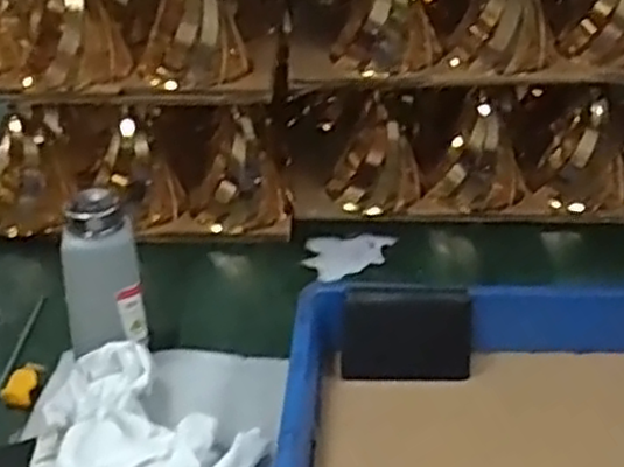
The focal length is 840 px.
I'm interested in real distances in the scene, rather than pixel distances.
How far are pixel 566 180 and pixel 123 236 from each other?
0.44 meters

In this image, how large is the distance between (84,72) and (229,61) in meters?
0.12

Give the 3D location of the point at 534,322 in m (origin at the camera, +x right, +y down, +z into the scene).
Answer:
(0.154, 0.062, 0.580)

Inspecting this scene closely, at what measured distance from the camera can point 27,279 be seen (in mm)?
760

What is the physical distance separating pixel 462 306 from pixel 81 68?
362 mm

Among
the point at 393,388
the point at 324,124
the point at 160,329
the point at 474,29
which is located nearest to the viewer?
the point at 393,388

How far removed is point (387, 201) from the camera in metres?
0.78

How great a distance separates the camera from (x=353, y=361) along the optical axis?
57.2 cm

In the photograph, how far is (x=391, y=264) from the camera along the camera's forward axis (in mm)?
742

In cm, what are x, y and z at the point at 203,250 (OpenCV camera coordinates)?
(-9.6, 1.5, 74.4)

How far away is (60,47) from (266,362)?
12.05 inches

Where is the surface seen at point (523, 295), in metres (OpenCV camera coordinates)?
(0.144, 0.043, 0.574)

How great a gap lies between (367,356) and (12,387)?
245 millimetres

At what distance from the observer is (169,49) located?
68.8 cm

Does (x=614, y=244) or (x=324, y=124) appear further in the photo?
(x=324, y=124)

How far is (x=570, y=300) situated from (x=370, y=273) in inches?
7.73

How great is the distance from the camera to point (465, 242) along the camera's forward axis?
761 millimetres

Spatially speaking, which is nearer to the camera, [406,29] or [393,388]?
[393,388]

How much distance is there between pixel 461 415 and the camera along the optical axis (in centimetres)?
55.2

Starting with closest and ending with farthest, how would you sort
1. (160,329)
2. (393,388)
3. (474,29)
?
(393,388) < (160,329) < (474,29)

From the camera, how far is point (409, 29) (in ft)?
2.31

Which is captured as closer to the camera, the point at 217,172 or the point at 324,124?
the point at 217,172

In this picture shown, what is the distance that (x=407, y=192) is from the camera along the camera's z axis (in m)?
0.79
